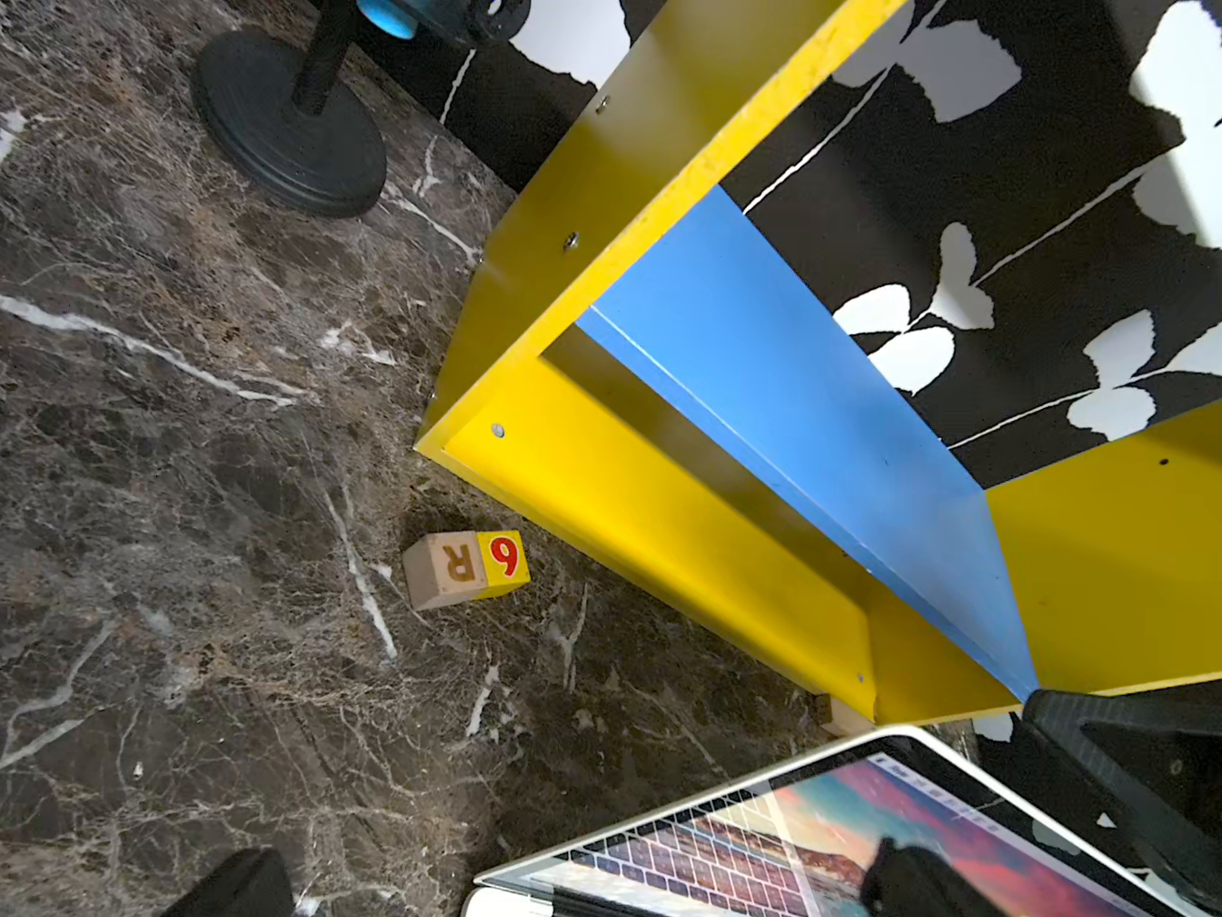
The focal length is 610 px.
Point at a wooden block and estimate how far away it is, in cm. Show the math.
Pixel: (445, 573)
Edges: (405, 577), (481, 560)
Size in the image = sqrt((481 - 405)^2 + (577 - 560)^2) = 78 px
Real size: about 3.9 cm
Distance = focal length * real size / size in the image = 610 * 3.9 / 78 = 30.5 cm
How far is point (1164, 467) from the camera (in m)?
0.49
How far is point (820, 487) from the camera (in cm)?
35.2
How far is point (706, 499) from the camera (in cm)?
51.4
